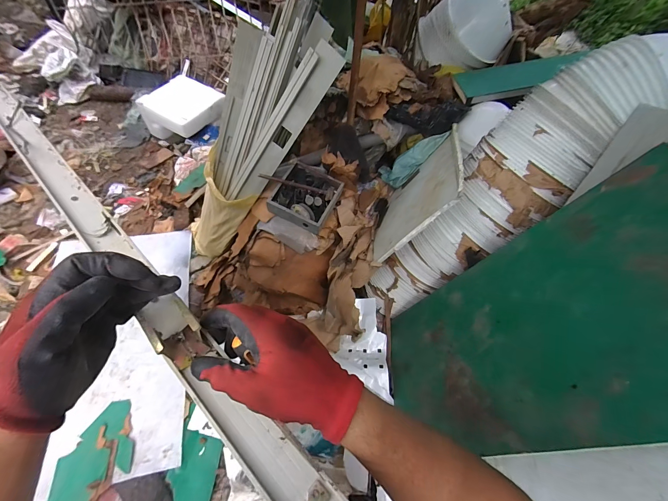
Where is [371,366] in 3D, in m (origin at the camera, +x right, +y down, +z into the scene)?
(0.173, 0.527, 1.369)

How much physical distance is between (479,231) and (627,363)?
0.590 meters

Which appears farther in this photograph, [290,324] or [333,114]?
[333,114]

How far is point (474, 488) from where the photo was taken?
276mm

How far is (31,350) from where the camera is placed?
0.689 ft

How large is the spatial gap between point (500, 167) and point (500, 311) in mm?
495

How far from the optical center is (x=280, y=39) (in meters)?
0.979

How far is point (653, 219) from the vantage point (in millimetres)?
666

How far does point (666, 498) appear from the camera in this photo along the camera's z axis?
0.644 metres

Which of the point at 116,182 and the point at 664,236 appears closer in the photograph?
the point at 664,236

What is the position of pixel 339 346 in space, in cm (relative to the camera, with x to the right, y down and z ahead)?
(2.9, 46.7, 145.8)

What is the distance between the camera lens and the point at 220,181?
137.0 cm

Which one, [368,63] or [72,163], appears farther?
[72,163]

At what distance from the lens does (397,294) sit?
4.755 feet

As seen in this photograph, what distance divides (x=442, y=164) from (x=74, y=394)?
125.2 centimetres

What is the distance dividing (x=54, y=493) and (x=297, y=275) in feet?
3.949

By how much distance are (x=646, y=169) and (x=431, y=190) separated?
1.877ft

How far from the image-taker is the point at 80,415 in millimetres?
1239

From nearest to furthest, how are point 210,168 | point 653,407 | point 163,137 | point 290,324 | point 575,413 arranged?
point 290,324
point 653,407
point 575,413
point 210,168
point 163,137

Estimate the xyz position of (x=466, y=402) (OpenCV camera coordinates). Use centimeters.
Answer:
(43.9, 50.4, 99.3)

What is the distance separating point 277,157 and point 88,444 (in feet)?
4.535

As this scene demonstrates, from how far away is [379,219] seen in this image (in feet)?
4.778

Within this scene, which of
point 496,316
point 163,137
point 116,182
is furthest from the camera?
point 163,137
